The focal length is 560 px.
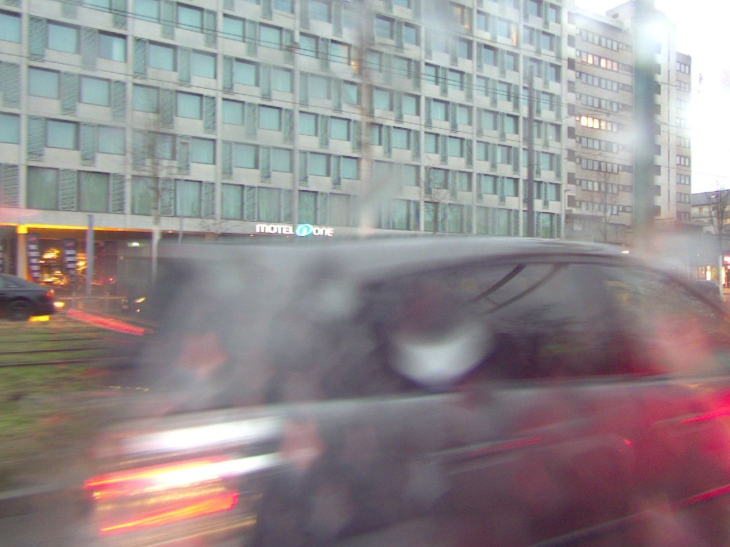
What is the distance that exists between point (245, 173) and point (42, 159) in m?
12.5

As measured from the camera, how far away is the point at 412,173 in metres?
46.9

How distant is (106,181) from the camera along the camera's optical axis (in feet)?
112

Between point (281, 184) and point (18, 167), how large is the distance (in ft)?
53.7

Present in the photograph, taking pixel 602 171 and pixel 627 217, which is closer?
pixel 627 217

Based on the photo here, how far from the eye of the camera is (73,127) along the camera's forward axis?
1300 inches

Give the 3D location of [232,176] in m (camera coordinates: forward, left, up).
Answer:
(38.09, 9.18, 6.42)

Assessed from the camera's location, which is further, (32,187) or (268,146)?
(268,146)

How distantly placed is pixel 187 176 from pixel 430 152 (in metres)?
20.5

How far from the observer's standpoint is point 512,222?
2073 inches

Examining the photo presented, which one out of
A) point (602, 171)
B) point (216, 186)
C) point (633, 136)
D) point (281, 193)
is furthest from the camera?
point (281, 193)

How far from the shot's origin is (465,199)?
162ft

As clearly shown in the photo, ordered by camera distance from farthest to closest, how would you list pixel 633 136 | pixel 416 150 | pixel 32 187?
pixel 416 150 → pixel 32 187 → pixel 633 136

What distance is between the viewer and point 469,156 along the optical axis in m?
49.5

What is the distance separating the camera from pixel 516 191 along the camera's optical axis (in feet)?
173

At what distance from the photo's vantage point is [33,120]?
31.8 m

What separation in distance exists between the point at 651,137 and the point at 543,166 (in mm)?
48290

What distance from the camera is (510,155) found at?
2059 inches

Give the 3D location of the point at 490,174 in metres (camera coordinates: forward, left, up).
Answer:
(51.42, -11.45, 8.71)

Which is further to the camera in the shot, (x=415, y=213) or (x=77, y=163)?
(x=415, y=213)

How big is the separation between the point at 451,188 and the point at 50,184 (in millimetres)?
30775

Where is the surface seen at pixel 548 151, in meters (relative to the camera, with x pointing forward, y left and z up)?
(55.57, -17.93, 11.53)

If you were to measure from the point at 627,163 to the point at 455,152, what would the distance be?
1628 inches
